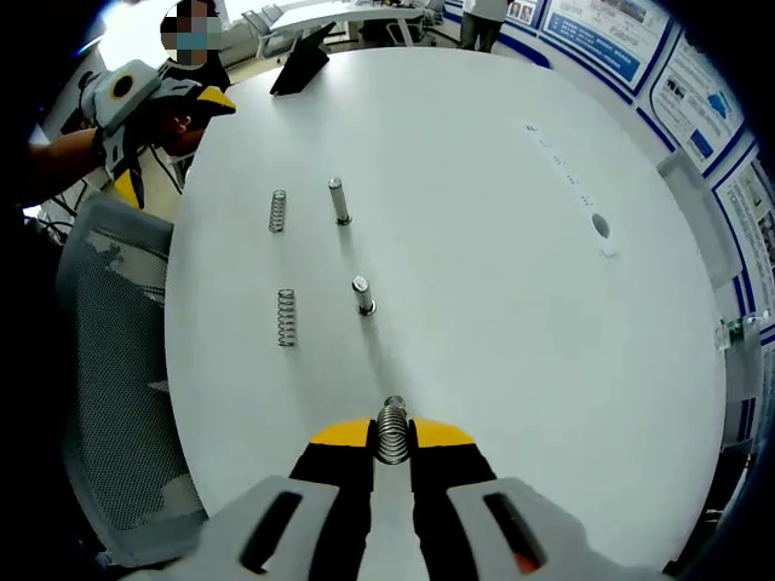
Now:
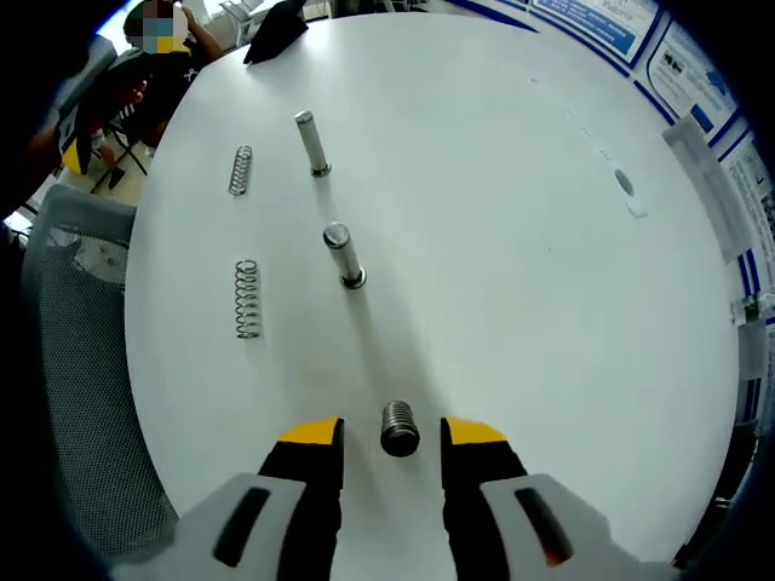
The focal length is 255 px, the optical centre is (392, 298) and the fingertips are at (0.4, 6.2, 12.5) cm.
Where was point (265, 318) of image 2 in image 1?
[299, 332]
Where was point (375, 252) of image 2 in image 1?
[383, 289]
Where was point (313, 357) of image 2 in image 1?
[336, 365]
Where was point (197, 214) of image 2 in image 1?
[239, 243]
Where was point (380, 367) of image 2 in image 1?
[388, 380]
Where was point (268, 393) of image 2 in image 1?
[300, 391]
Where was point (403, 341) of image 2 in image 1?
[402, 358]
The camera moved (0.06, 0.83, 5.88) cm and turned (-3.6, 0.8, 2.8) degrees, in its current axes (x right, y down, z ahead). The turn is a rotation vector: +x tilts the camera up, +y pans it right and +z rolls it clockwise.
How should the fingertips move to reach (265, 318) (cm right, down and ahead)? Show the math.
Same point in image 1: (299, 332)
Lens distortion: too large to triangulate
Estimated depth ≈ 15.2 cm
Right of the camera ≈ -8.3 cm
Down from the camera ≈ 1.3 cm
From the fingertips = (right, down, depth) − fingertips = (-8.3, 1.3, 15.2) − (0.4, 6.2, 12.5) = (-8.7, -4.9, 2.7) cm
If I closed now, would that point be between the fingertips? no
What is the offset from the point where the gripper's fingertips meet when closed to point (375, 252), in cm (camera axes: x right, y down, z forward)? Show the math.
Same point in image 1: (383, 289)
Lens distortion: small
Without the rotation = (383, 289) rotated by (3.6, -0.8, -2.8) degrees = (379, 273)
Shift in y = 273 − 252 = 21 px
Pixels from centre = 273 − 298 = -25 px
Depth = (focal length × move down − pixels from centre × move ahead) ÷ shift = (255 × 0.83 − (-25) × 5.88) ÷ 21 = (211.65 − (-147)) ÷ 21 = 358.65 ÷ 21 = 17.1 cm
Right of the camera = (x − centre x) × depth ÷ focal length = (375 − 392) × 17.1 ÷ 255 = -1.1 cm
Down from the camera = (y − centre y) × depth ÷ focal length = (252 − 298) × 17.1 ÷ 255 = -3.1 cm
From the fingertips = (right, down, depth) − fingertips = (-1.1, -3.1, 17.1) − (0.4, 6.2, 12.5) = (-1.5, -9.3, 4.6) cm
If I closed now, would that point be between the fingertips? no
